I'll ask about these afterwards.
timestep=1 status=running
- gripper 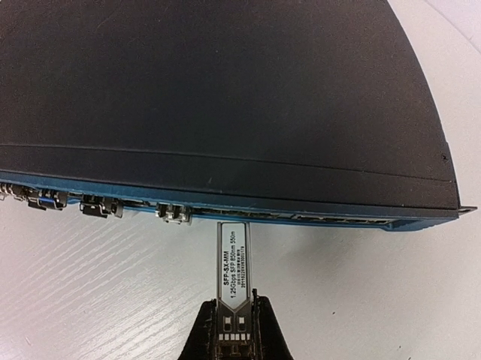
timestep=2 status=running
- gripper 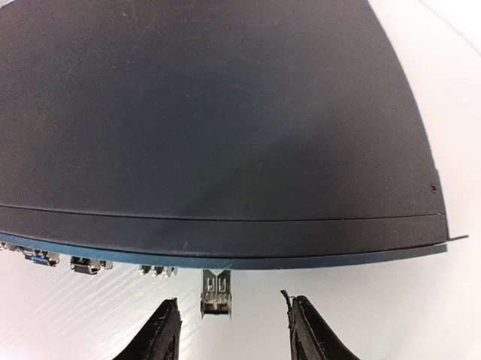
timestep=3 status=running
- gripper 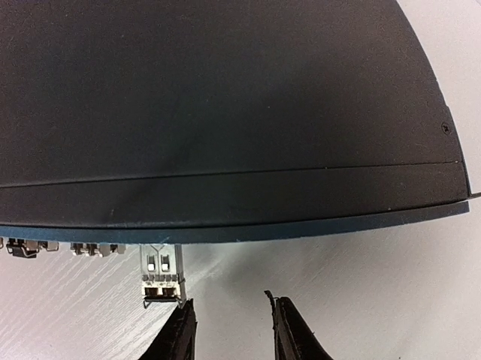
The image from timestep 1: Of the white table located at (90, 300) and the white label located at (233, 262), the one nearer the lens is the white label.
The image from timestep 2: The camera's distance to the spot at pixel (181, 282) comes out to 0.139 m.
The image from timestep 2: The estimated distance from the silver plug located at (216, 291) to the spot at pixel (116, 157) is 0.079 m.
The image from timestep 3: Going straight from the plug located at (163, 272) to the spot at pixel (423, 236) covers 0.131 m.
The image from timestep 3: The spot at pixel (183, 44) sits 0.090 m from the camera.
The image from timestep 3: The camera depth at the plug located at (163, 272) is 0.081 m.
